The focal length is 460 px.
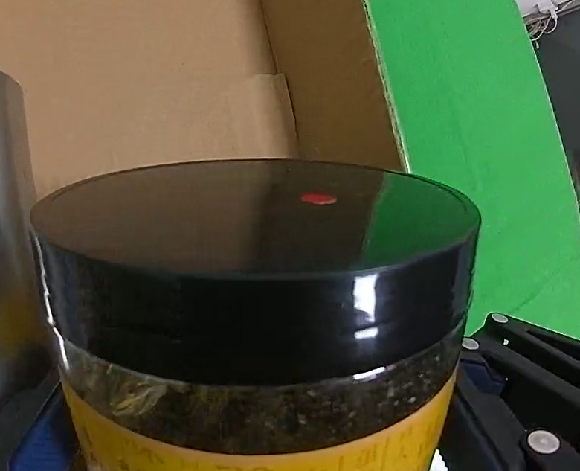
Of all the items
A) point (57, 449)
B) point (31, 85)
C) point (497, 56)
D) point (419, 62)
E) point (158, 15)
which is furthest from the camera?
point (497, 56)

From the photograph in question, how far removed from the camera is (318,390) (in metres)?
0.061

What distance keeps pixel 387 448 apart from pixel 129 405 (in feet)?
0.140

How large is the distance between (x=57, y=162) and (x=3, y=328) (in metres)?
0.095

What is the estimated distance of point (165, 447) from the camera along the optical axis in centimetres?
6.4

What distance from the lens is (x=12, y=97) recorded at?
0.112 m

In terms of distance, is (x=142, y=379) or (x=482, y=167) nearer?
(x=142, y=379)

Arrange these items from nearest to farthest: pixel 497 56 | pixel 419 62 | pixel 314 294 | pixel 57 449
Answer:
pixel 314 294
pixel 57 449
pixel 419 62
pixel 497 56

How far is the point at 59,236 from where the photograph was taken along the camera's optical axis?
0.065 metres

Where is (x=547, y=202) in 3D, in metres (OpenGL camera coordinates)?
(0.284, 0.033, -0.447)

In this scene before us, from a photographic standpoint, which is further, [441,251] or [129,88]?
[129,88]

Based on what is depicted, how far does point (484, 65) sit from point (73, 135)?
389 mm

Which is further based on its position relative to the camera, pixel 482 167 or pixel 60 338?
pixel 482 167

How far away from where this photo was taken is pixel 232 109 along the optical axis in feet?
0.731

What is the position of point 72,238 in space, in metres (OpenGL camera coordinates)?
(-0.033, -0.001, -0.064)

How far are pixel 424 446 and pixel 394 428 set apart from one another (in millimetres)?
17

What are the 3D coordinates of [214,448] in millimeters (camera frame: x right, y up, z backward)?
(-11, -31, -62)

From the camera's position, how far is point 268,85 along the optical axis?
237 millimetres

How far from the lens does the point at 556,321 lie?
1.437 feet

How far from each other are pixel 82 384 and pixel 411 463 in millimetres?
62

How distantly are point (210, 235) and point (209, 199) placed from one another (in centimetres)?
2.0

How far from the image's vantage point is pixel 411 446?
7.6cm

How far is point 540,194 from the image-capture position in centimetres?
43.9
